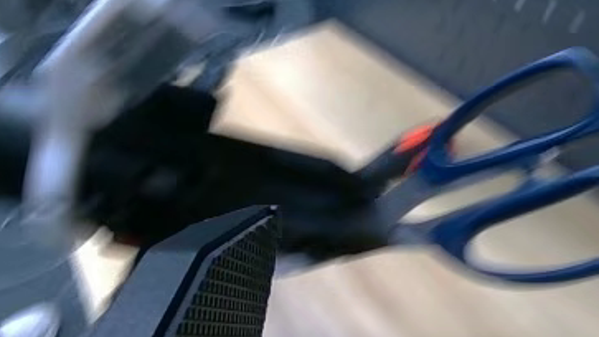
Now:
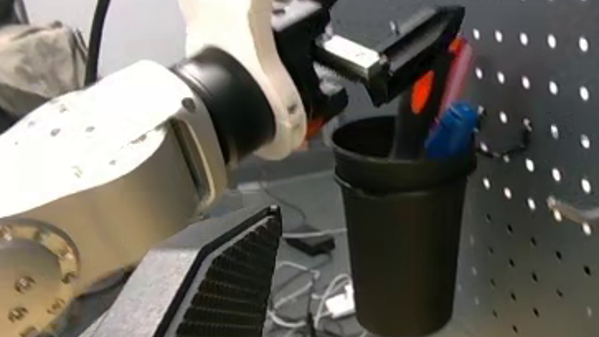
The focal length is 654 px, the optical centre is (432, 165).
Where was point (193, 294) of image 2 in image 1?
on the gripper
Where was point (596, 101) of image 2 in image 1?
out of view
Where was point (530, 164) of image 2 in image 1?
out of view
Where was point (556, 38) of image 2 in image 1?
out of view
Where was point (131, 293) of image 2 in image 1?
on the gripper
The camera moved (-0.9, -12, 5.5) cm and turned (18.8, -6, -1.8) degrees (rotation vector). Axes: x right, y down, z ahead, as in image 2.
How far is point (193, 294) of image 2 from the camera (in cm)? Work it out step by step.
Match in image 1: it moves with the camera, so can't triangulate
Depth ≈ 7.3 cm
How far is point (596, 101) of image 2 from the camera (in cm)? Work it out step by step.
Match in image 1: out of view, so can't triangulate
Depth ≈ 29.7 cm
